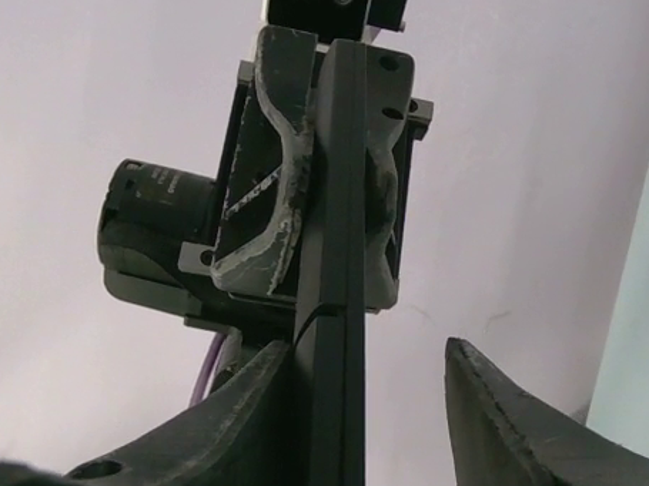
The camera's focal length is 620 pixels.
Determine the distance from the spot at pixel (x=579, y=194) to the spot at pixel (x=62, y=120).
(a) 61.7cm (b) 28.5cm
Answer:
a
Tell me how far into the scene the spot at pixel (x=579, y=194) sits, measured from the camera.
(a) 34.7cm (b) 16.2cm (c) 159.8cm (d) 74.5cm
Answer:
d
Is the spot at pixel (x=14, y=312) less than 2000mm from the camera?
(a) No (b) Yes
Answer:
b
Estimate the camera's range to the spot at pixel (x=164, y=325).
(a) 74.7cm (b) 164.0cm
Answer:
a
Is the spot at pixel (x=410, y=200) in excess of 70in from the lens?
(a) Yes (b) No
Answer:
b
